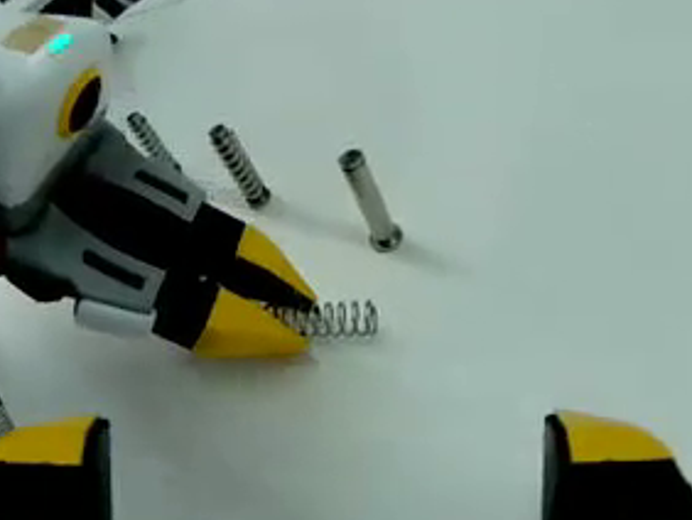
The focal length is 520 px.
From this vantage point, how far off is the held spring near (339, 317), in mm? 241 millimeters
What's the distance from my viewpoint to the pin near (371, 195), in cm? 23.6 centimeters
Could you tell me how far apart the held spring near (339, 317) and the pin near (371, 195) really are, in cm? 5.9 centimeters
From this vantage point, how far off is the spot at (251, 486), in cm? 20.5 centimeters
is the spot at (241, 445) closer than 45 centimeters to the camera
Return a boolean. true
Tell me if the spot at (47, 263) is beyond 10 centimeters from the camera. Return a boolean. true
